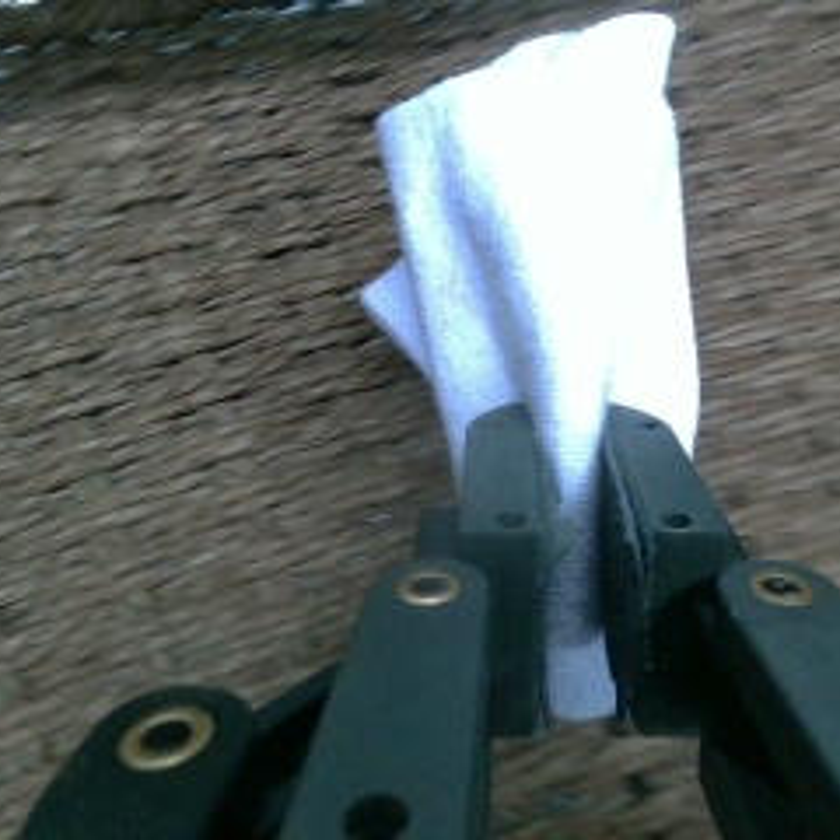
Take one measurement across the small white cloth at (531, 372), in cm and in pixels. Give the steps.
Actual size ≈ 4.3 cm
Edge pixels: (430, 379), (696, 361)
Apparent size = √((696 - 430)² + (379 - 361)²) = 267 px
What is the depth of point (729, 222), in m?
0.184
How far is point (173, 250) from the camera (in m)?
0.155
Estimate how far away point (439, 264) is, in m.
0.114
